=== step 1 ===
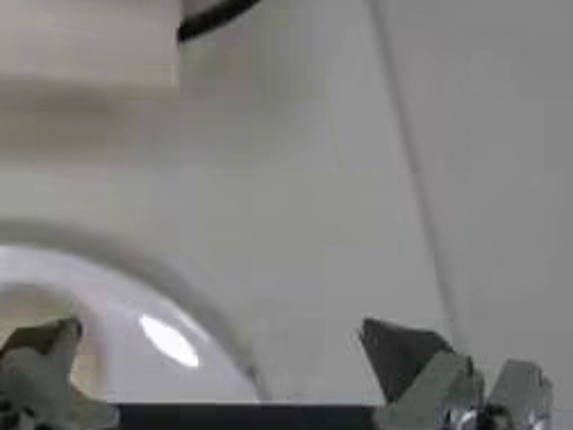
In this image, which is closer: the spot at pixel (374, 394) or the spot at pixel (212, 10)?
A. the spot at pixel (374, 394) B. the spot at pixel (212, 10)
B
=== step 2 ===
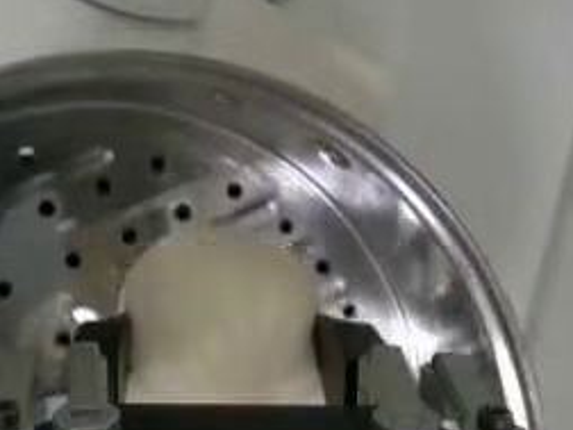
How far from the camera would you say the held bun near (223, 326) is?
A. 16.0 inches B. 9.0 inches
B
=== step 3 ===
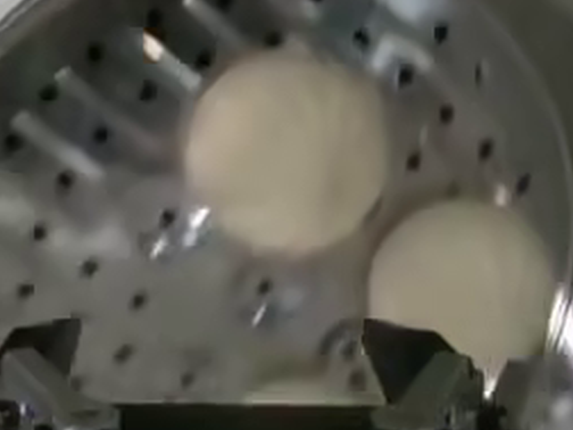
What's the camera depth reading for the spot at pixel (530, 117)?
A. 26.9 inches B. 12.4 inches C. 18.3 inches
B
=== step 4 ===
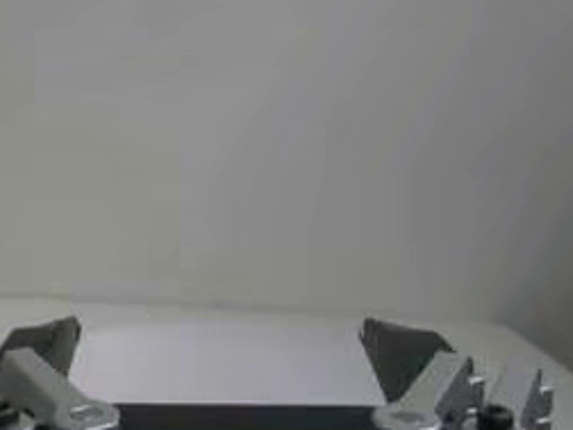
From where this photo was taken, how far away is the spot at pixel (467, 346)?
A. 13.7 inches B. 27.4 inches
B
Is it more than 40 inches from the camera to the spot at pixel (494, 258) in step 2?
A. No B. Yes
A
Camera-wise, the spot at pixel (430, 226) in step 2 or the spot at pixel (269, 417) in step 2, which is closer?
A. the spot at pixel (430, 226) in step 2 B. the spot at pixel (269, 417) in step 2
B
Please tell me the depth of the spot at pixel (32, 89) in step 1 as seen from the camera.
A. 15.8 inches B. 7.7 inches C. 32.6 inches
A
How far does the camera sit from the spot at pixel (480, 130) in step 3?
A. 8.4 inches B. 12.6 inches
B
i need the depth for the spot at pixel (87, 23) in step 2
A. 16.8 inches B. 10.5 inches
A
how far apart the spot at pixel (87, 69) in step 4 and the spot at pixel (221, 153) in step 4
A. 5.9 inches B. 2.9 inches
A
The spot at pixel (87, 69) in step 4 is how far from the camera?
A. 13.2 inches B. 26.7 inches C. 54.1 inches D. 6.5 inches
B
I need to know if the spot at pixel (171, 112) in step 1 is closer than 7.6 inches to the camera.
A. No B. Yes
A
